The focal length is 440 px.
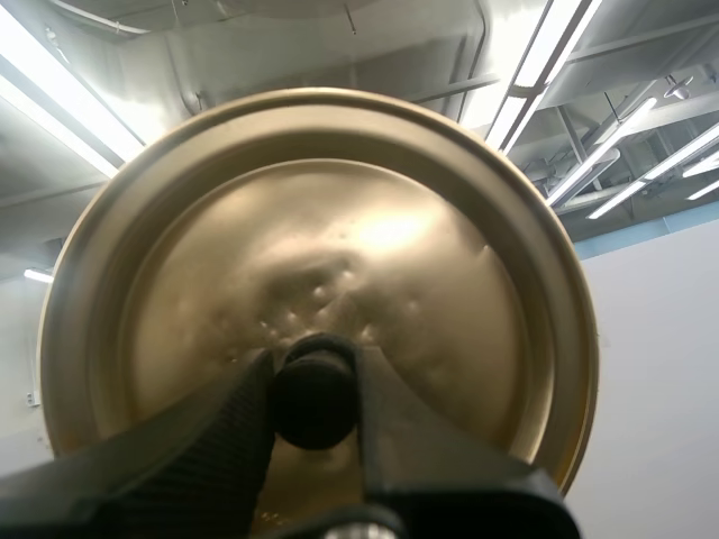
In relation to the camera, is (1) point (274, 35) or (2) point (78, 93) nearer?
(2) point (78, 93)

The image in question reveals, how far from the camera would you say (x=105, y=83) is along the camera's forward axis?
71.07 inches

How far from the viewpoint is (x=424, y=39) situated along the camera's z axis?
1900mm

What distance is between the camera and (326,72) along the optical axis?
1.97m

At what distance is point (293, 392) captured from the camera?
0.376 feet

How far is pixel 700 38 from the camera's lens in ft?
7.54

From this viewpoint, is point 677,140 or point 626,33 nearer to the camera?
point 626,33

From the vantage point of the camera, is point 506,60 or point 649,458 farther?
point 506,60

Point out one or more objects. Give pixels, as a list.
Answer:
- round golden lid [437,246]

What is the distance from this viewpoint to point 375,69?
6.538 feet

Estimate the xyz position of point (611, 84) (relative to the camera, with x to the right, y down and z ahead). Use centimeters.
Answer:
(139.8, -105.1, 247.5)

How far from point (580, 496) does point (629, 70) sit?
2.64 m

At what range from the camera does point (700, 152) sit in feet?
13.28

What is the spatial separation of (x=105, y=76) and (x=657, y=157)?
4.68 meters

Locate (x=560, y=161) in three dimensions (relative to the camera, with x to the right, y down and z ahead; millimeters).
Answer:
(1776, -988, 4008)

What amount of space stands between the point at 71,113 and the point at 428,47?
4.699ft

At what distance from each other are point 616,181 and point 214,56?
4117mm

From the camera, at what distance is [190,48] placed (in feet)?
5.96
